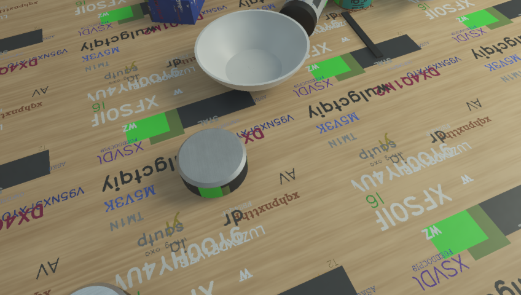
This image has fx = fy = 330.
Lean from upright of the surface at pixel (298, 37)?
30 degrees
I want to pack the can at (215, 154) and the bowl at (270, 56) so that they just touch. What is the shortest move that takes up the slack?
6.2 centimetres
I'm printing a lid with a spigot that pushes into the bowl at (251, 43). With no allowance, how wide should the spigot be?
15.9 centimetres
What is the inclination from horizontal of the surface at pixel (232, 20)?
63 degrees
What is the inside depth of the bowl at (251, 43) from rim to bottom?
4.6 centimetres
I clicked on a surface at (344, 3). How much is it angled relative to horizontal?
89 degrees
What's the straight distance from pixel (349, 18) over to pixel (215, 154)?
36.4 centimetres
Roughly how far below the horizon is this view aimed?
56 degrees
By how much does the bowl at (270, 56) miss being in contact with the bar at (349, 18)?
11.7 centimetres
